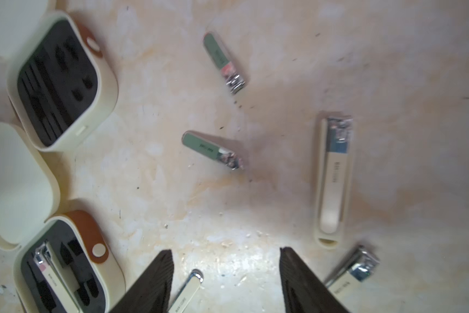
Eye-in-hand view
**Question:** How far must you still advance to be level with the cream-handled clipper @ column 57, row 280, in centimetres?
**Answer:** 5.0 centimetres

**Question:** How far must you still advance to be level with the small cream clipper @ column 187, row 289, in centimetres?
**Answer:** 3.8 centimetres

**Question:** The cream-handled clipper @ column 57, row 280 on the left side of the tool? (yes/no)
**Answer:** yes

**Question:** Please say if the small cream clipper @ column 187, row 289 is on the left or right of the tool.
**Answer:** left

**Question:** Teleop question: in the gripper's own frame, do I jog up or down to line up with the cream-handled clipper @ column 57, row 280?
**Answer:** down

